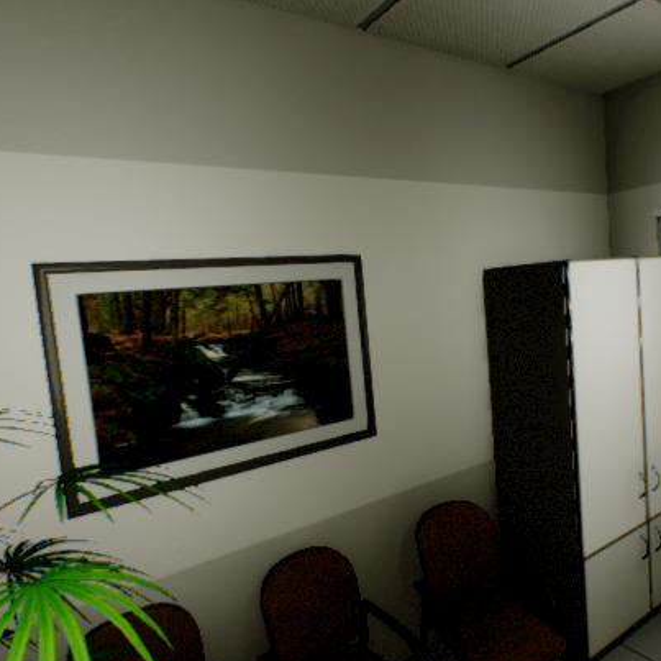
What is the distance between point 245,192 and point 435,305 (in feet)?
3.71

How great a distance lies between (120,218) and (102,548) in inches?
47.9

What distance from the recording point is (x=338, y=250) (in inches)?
98.7

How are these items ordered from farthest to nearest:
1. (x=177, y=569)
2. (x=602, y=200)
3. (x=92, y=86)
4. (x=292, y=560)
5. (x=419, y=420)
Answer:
(x=602, y=200) → (x=419, y=420) → (x=292, y=560) → (x=177, y=569) → (x=92, y=86)

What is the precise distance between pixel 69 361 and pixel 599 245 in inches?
127

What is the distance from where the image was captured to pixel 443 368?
282cm

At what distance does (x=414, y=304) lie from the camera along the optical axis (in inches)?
107

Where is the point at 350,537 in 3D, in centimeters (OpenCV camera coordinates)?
(11, 101, 256)

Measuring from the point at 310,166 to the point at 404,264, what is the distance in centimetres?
67

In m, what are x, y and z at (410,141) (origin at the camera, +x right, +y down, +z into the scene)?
(0.43, -0.98, 2.69)

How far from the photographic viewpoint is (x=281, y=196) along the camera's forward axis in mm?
2371

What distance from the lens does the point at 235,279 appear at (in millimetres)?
2273

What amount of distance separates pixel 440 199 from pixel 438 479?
153 centimetres

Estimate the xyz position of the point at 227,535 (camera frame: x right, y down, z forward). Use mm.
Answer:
(-415, 860, 2280)

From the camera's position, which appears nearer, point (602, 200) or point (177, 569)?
point (177, 569)

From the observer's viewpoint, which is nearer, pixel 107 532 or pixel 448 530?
pixel 107 532

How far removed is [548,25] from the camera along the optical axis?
249cm

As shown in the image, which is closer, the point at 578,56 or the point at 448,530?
the point at 448,530

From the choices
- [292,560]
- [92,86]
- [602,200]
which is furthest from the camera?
[602,200]

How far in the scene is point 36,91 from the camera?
6.45 feet

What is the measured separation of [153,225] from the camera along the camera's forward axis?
2.14 metres

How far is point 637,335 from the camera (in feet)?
8.64

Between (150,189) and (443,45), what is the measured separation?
1675 millimetres
